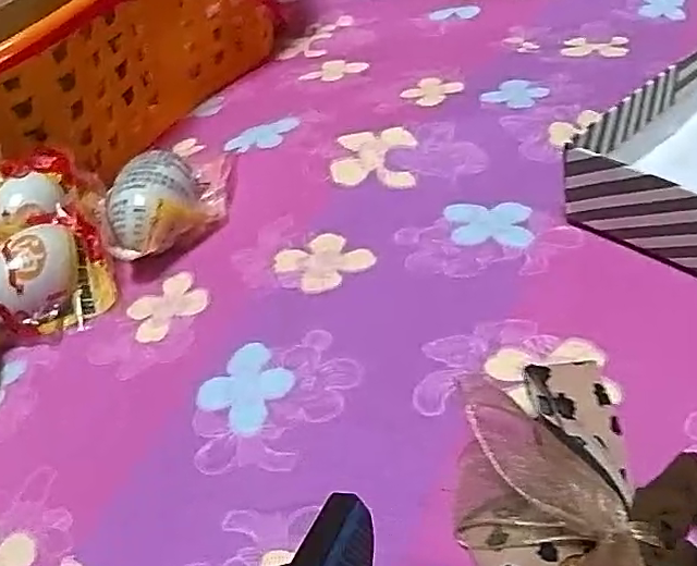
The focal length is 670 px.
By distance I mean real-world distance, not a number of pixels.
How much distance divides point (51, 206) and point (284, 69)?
22.1cm

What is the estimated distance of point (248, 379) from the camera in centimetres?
24.8

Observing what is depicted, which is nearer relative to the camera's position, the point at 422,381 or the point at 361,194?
the point at 422,381

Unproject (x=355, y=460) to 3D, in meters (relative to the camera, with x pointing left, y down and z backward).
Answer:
(-0.001, 0.056, -0.209)

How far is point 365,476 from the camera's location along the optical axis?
0.667ft

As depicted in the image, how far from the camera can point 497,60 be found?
0.422m

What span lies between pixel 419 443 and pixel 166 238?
165 mm

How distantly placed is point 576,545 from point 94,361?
0.701 feet

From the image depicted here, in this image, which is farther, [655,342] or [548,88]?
[548,88]

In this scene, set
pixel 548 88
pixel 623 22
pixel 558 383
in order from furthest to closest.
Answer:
pixel 623 22
pixel 548 88
pixel 558 383

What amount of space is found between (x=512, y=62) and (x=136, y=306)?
277 millimetres

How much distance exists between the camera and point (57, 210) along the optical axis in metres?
0.321

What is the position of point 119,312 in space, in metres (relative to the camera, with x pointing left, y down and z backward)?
(0.108, 0.011, -0.300)

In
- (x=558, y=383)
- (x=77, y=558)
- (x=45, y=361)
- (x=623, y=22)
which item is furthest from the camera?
(x=623, y=22)

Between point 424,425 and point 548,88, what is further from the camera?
point 548,88

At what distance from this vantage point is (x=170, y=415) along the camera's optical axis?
0.803 ft

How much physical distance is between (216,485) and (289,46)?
39.3cm

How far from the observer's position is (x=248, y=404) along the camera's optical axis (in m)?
0.239

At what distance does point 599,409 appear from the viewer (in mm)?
169

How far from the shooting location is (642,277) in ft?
0.786

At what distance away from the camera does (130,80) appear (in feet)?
1.302

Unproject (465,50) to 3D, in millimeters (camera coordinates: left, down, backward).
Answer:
(-74, -162, -442)

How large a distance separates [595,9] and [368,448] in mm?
419
